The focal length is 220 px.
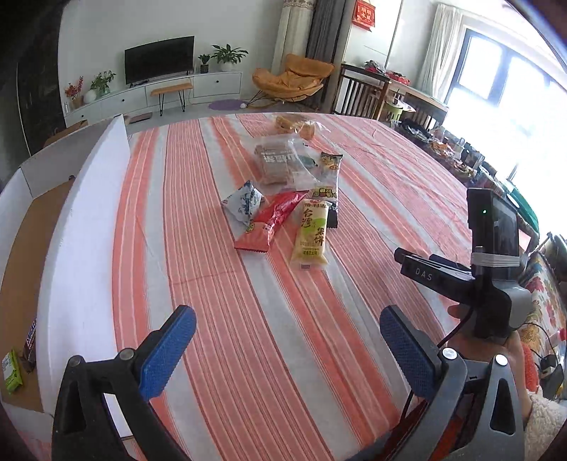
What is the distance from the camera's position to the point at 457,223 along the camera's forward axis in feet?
1.172

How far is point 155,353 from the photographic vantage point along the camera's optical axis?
0.065m

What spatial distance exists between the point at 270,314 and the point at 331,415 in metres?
0.113

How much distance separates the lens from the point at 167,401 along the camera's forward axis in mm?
127

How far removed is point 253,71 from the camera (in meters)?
2.121

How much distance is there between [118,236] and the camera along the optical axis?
223 mm

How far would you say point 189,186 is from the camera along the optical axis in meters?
0.303

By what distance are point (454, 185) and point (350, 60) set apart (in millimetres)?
2305

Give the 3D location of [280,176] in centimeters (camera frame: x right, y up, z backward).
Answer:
(-0.8, 9.9, -31.1)

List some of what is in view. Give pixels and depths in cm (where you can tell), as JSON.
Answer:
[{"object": "red packet", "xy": [271, 222], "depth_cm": 23.9}, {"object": "striped tablecloth", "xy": [220, 355], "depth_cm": 16.6}, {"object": "small green packet", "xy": [11, 371]}, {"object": "white-walled box", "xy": [89, 248]}, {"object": "chocolate bar", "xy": [30, 340]}, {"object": "long dark packet", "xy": [328, 184], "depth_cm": 32.5}]

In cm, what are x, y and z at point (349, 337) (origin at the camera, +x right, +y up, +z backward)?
(6.1, -9.1, -19.3)

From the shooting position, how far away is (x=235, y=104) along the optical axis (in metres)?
2.101

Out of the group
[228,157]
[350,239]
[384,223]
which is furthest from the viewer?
[228,157]

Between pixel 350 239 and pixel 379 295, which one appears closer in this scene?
pixel 379 295

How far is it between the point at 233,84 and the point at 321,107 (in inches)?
44.93

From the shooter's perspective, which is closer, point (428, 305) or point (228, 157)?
point (428, 305)

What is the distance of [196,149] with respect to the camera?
1.244 ft

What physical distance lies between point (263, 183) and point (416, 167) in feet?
1.454
